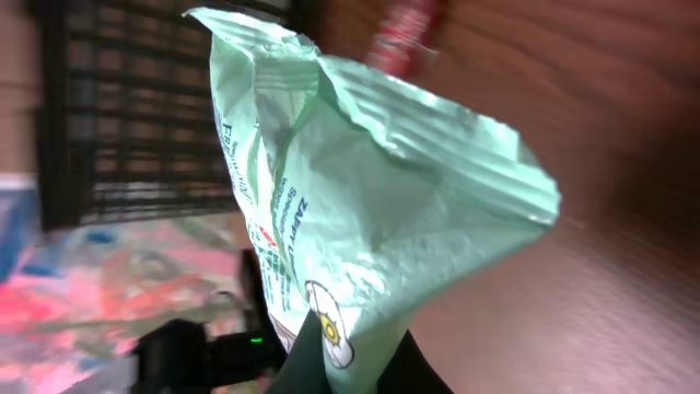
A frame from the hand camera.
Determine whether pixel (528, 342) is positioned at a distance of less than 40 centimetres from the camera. yes
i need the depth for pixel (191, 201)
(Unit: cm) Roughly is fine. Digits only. 46
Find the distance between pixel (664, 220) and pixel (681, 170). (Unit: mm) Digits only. 20
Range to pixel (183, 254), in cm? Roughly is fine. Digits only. 100
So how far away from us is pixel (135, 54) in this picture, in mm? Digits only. 371
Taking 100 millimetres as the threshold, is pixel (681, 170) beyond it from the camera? yes
